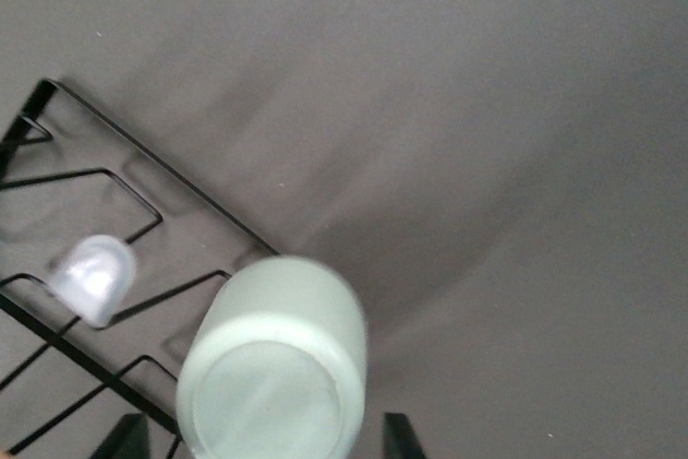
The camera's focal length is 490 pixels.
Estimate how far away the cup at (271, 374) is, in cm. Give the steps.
True size ≈ 5.5 cm
Endpoints: (194, 341), (362, 413)
Size in pixels = √((362 - 194)² + (413 - 341)²) = 183 px
Depth = focal length · true size / size in pixels = 490 · 5.5 / 183 = 14.7 cm
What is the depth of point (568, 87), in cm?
27.5
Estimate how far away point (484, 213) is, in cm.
28.9
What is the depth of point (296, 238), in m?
0.293
